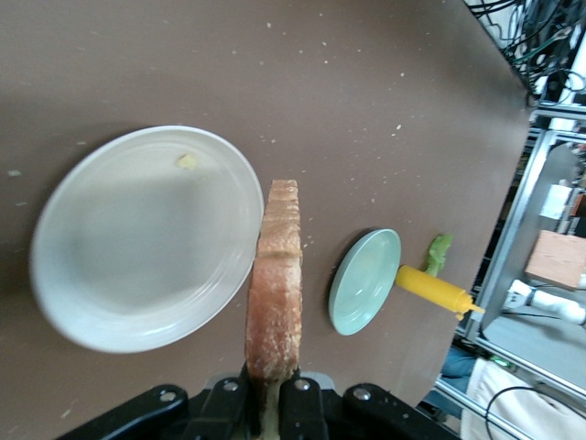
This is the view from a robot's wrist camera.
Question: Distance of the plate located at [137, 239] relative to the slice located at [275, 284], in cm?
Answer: About 21.3 centimeters apart.

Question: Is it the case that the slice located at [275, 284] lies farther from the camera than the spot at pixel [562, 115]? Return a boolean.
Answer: False

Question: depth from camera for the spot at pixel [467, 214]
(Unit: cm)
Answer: It's roughly 101.0 centimeters from the lens.

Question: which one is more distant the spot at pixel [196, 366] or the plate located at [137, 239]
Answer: Looks like the spot at pixel [196, 366].

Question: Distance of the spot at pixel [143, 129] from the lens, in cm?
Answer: Close to 25.1 centimeters.

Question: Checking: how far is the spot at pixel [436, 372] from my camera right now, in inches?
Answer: Close to 56.9 inches.

